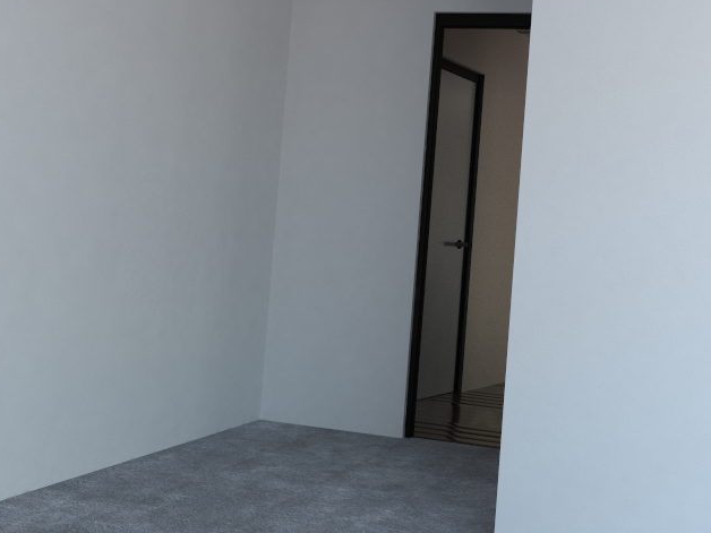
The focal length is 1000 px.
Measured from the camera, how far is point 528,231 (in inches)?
124

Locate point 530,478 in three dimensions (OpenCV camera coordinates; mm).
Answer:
(552, 667, 3139)

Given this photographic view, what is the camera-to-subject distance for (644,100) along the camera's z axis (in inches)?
117

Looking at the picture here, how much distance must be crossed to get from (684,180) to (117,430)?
7.86ft

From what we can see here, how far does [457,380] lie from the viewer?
6.53 metres

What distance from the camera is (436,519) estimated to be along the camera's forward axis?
3.49 metres

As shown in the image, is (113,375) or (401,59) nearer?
(113,375)

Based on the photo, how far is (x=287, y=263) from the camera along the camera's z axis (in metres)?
5.12

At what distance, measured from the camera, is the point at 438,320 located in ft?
20.5

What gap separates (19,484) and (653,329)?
2183mm

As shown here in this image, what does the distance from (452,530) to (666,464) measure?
0.80m

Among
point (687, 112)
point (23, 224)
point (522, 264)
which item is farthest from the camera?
point (23, 224)

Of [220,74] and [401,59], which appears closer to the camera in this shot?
[220,74]

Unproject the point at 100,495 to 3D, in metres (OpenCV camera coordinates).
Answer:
(-0.87, 0.79, 3.60)

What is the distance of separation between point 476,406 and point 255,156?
212 cm

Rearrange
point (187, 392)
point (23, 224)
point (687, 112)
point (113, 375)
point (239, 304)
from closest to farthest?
point (687, 112) < point (23, 224) < point (113, 375) < point (187, 392) < point (239, 304)

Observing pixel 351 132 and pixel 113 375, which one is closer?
pixel 113 375

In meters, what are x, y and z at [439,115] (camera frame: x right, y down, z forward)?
(0.52, -0.92, 6.06)

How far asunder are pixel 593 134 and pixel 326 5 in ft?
7.79

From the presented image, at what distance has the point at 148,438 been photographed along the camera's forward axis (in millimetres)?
4256

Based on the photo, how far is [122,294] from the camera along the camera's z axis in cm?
399

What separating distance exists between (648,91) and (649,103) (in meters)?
0.04

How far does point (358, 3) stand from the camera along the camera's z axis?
16.3 ft
